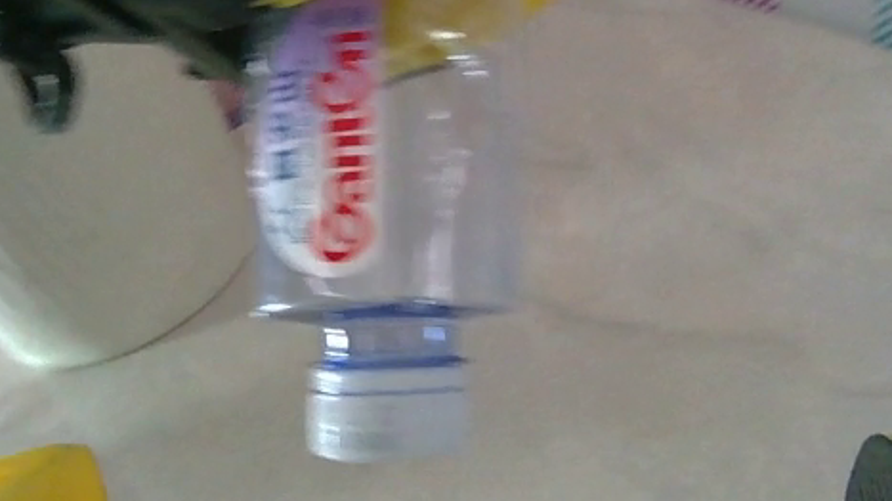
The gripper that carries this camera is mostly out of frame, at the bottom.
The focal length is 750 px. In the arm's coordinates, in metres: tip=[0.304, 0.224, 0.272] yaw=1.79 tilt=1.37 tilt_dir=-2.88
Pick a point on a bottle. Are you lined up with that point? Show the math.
Bottle: pixel (382, 155)
Where the gripper would land if lowered straight down: below the image
Offset right in the image: about -0.016 m
Offset up in the image: about 0.067 m
Image right, in the arm's axes = (cos(yaw), sin(yaw)) = (cos(1.79), sin(1.79)) = (-0.217, 0.976)
Image up, in the arm's axes = (-sin(yaw), cos(yaw)) = (-0.976, -0.217)
Move = offset right * image right + offset up * image up = -0.016 * (-0.217, 0.976) + 0.067 * (-0.976, -0.217) = (-0.062, -0.030) m
Target = tip + move = (0.304, 0.224) + (-0.062, -0.030) = (0.242, 0.194) m
Length of the move = sqrt((-0.062)^2 + (-0.030)^2) = 0.069 m
Lined up (within 0.02 m)? 0.069 >= 0.02, so no
